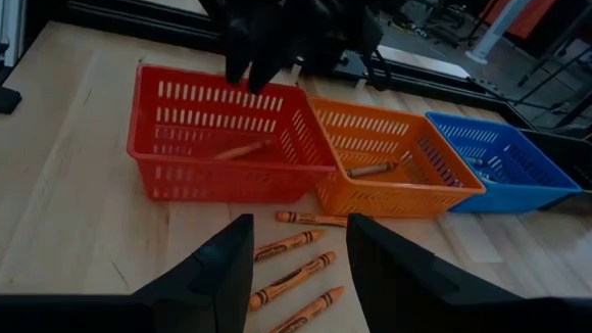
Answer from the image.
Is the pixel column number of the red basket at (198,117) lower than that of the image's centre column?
Yes

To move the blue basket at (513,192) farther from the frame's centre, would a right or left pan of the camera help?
Left

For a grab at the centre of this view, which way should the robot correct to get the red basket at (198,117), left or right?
Left

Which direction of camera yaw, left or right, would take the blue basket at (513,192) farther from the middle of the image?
Left

